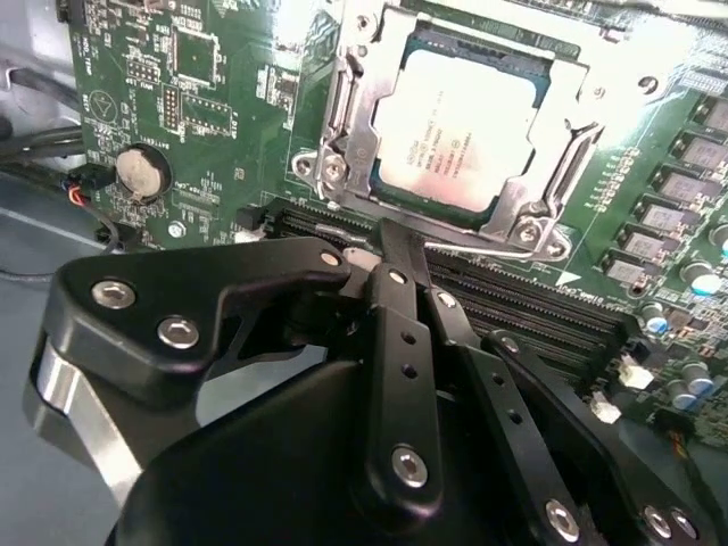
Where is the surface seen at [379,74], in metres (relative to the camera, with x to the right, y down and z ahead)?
(0.005, -0.060, 0.137)

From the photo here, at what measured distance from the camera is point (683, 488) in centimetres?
16.6

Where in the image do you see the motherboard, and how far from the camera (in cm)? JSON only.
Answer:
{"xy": [192, 101], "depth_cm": 16.5}

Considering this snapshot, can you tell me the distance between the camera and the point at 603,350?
16.7cm

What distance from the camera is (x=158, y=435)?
0.217ft

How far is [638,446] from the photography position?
0.587 feet

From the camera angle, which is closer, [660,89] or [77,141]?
[660,89]

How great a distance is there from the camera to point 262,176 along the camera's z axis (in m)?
0.173

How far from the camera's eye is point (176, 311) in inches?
2.95

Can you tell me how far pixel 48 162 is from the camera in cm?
21.9

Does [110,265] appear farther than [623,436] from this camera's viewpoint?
No

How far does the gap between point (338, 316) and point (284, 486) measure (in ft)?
0.184

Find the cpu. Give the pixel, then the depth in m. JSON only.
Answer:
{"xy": [455, 134], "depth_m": 0.140}

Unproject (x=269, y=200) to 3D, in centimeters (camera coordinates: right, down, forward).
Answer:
(-3.7, -2.7, 17.8)

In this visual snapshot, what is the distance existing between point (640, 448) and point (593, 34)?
0.155m

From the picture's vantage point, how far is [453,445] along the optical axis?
82 millimetres

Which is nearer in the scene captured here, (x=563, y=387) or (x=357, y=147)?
(x=563, y=387)

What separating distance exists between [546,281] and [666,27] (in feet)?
0.276

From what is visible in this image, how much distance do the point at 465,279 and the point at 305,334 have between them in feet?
0.268
